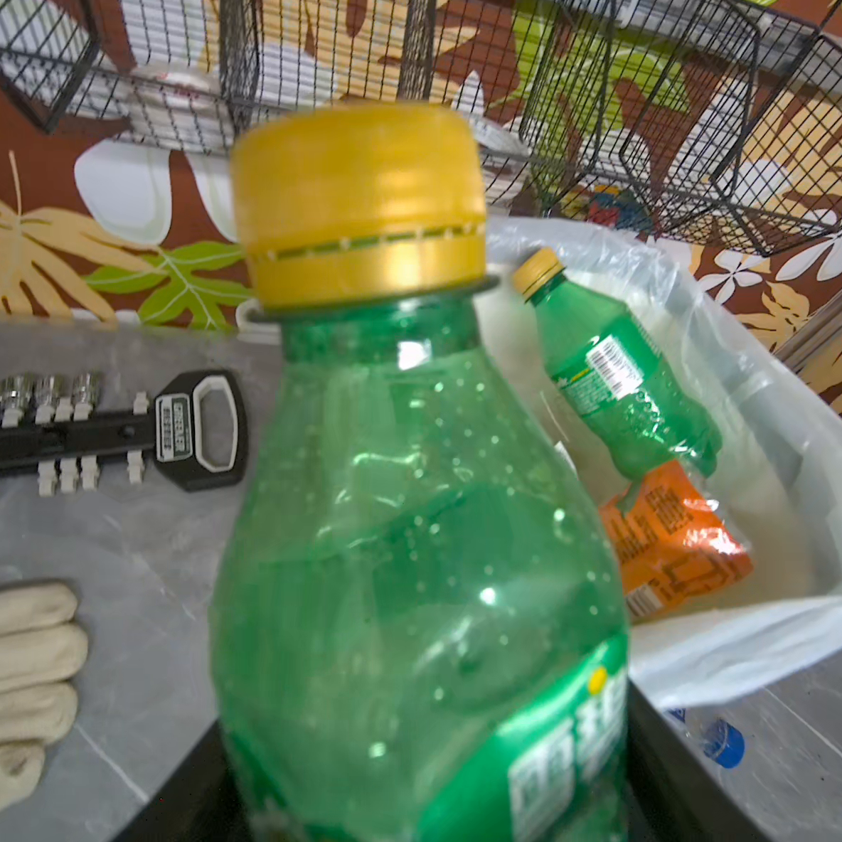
**Question:** Which is the more faraway one, the green bottle at column 608, row 369 or the yellow cap at column 357, row 182?
[A] the yellow cap [B] the green bottle
**Answer:** B

**Question:** I need the length of the yellow cap at column 357, row 182.
[A] 12.1 cm [B] 3.2 cm [C] 6.3 cm
**Answer:** B

